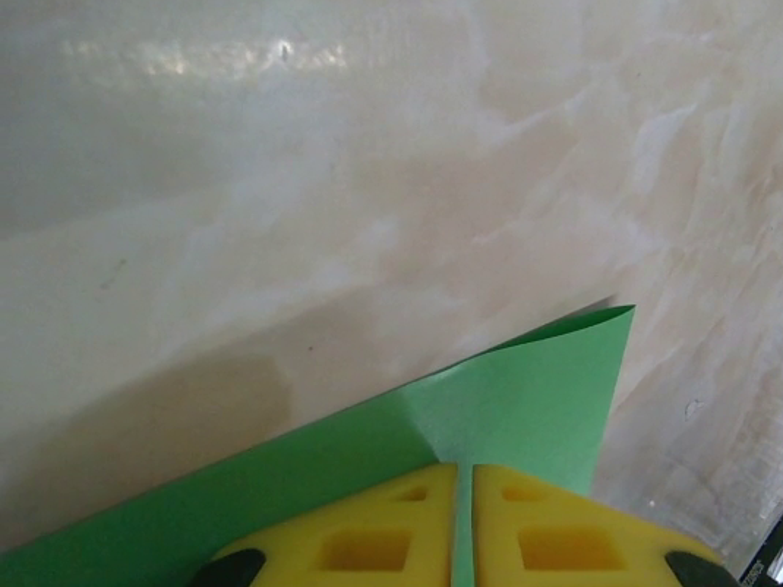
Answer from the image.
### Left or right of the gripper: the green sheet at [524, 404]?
right

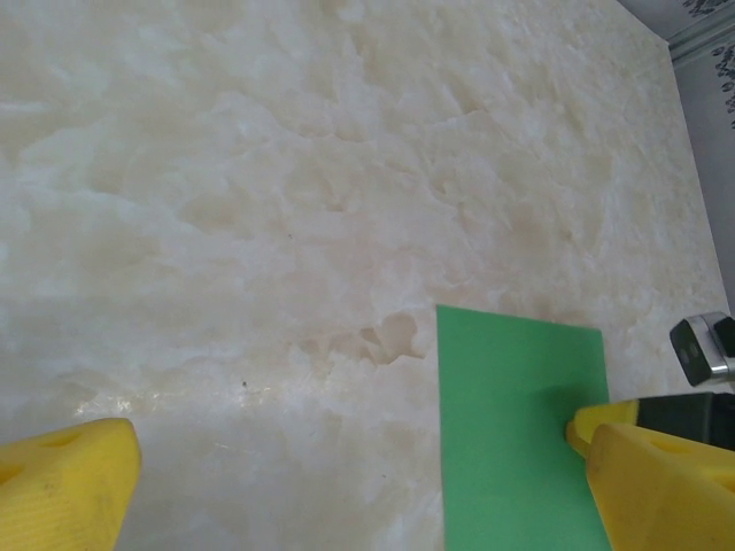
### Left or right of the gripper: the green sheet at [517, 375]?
right

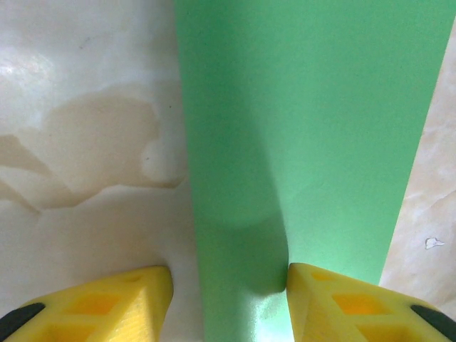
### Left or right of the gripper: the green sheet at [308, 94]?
right

